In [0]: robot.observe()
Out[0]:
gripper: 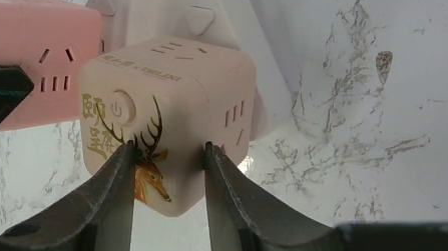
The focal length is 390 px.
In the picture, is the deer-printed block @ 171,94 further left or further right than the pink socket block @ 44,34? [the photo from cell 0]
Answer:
right
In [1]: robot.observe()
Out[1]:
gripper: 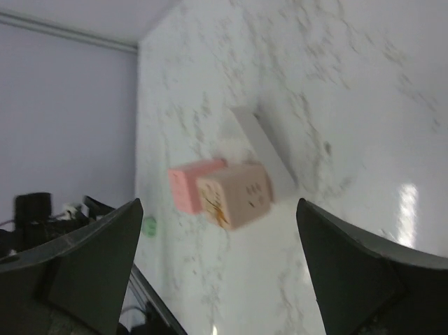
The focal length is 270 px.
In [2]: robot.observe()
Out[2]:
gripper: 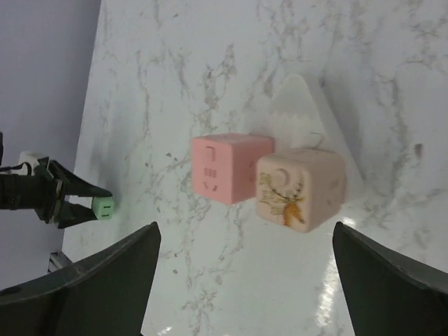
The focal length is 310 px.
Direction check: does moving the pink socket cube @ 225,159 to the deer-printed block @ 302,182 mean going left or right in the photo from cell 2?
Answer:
right
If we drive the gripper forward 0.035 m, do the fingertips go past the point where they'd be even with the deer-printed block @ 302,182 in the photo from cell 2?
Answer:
no
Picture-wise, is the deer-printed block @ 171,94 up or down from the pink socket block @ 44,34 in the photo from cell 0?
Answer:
down
